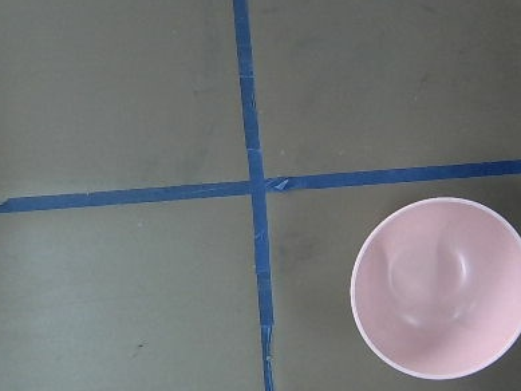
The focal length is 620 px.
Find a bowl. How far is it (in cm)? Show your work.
Pixel: (441, 277)
Edge pixels: (442, 198), (442, 378)
Size in pixels = 378 − 198 = 180 px
True size ≈ 11.7 cm
Depth = focal length × true size ÷ size in pixels = 620 × 11.7 ÷ 180 = 40.3 cm
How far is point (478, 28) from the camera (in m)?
0.427
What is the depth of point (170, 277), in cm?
44.0
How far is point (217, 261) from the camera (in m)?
0.440
